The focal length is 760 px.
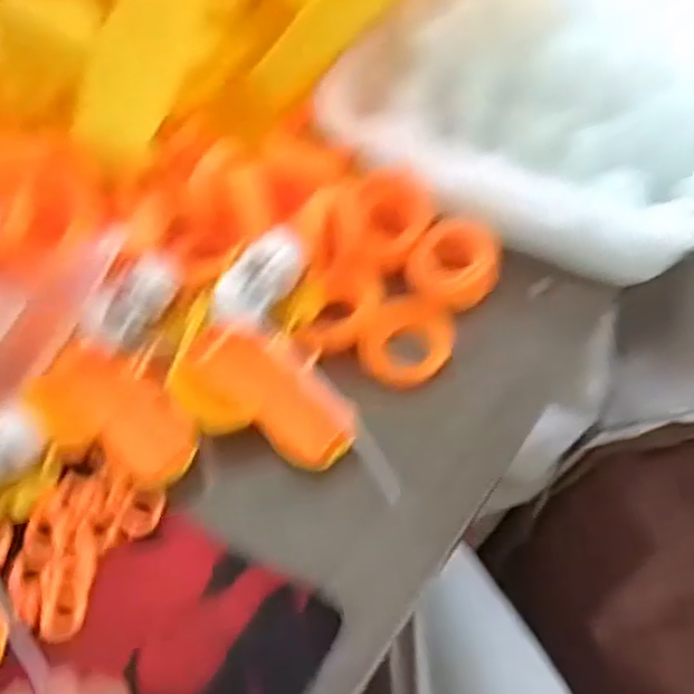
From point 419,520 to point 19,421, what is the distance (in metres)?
0.255

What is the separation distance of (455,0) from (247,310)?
10.29 inches

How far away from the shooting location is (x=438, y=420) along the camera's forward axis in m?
0.500

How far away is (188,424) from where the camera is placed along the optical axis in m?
0.470

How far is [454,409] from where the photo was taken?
1.664ft

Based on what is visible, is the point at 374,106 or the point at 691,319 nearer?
the point at 374,106

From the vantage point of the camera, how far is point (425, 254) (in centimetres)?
54.3

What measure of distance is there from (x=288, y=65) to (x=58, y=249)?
0.205 m

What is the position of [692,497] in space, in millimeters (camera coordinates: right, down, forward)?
(277, 123, 620)

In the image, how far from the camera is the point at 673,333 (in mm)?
672

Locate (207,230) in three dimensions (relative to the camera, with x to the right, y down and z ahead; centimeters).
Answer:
(-9.9, -8.1, 53.9)

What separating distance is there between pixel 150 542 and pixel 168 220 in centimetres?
22.0

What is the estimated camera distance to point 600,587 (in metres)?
0.663

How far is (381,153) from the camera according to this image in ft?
1.818

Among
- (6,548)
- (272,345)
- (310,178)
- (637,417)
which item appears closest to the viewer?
(6,548)

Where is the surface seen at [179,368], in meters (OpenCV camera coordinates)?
(-0.109, 0.014, 0.486)

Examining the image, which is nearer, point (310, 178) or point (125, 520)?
point (125, 520)

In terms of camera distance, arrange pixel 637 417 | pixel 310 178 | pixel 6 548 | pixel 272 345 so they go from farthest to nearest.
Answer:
pixel 637 417, pixel 310 178, pixel 272 345, pixel 6 548

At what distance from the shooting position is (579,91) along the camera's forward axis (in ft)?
1.807

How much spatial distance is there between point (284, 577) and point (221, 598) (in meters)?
0.038

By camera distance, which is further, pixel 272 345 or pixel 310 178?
pixel 310 178

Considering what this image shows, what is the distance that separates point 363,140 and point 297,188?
0.063 m

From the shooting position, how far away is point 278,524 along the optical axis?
1.469 ft
